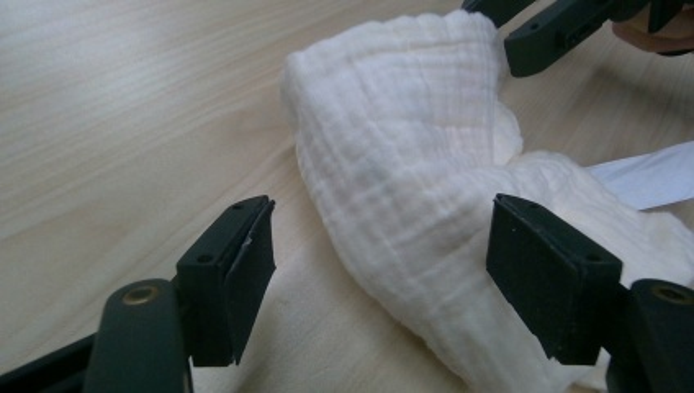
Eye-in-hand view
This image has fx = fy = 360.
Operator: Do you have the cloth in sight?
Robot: yes
